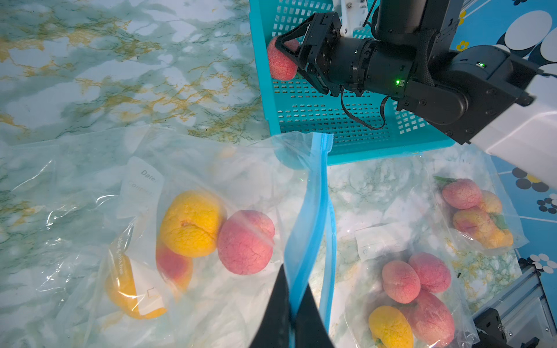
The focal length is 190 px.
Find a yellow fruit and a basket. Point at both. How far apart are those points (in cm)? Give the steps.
Yellow fruit: pixel (196, 213), depth ≈ 21.8 cm
Basket: pixel (298, 109), depth ≈ 37.6 cm
Offset in the image plane ≈ 19.5 cm
Depth offset = 37.6 − 21.8 = 15.8 cm
Straight-line distance = √(offset in the image plane² + depth offset²) = √(19.5² + 15.8²) = 25.1 cm
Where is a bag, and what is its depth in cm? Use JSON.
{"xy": [482, 219], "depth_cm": 41.1}
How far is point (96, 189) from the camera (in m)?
0.254
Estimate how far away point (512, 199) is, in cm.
55.2
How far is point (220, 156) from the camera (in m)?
0.311
